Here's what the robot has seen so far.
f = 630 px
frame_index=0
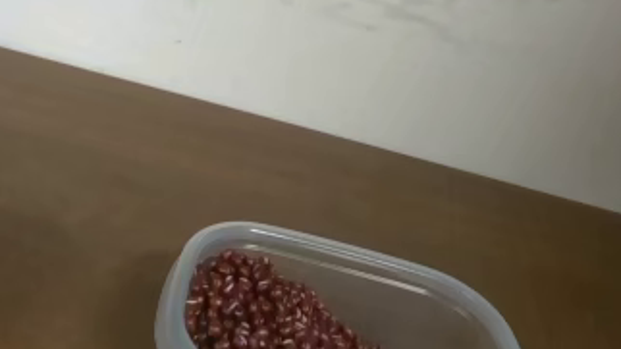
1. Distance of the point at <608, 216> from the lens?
67.2 cm.
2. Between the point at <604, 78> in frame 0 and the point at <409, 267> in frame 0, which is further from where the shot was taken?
The point at <604, 78> in frame 0.
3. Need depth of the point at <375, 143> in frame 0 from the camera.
65.0 cm.
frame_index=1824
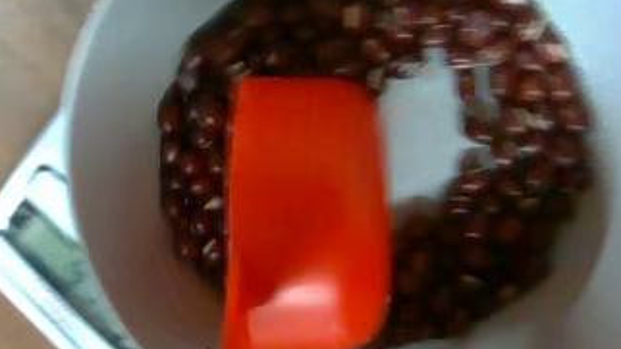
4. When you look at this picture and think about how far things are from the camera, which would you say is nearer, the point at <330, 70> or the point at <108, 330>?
The point at <330, 70>.
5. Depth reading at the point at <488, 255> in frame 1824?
15.6 cm.
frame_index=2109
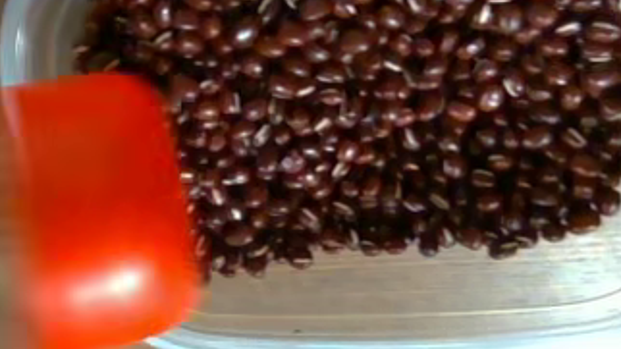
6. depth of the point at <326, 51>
16.1 cm.
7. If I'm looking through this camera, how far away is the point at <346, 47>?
15.9 cm.
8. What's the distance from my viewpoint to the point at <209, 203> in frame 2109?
17.2 cm.
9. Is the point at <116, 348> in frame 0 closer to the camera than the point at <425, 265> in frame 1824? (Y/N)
N.
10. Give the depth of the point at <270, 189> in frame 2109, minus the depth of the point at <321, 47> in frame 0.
-42.6 cm.
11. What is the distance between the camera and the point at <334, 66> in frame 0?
61.2 cm.
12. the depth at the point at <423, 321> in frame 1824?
15.8 cm.
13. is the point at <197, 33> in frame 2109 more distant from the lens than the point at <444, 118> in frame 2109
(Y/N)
N.
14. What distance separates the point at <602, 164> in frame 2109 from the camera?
17.0 cm.
